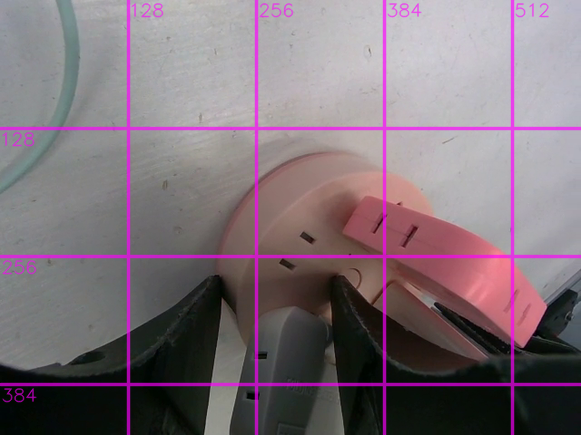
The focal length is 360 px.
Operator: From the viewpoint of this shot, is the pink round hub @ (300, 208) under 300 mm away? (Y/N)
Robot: Y
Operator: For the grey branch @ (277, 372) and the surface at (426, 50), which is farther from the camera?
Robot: the surface at (426, 50)
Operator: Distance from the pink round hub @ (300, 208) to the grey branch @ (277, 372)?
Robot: about 54 mm
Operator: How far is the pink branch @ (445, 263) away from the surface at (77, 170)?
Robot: about 112 mm
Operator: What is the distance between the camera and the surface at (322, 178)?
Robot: about 129 mm
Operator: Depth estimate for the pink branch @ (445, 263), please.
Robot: about 97 mm
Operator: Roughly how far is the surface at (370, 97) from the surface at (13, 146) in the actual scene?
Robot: about 131 mm
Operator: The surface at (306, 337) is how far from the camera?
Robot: about 121 mm
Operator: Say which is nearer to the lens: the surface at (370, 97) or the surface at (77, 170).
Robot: the surface at (77, 170)
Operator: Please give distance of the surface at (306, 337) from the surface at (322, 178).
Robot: about 56 mm
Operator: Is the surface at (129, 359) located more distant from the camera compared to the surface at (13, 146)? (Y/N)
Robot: N
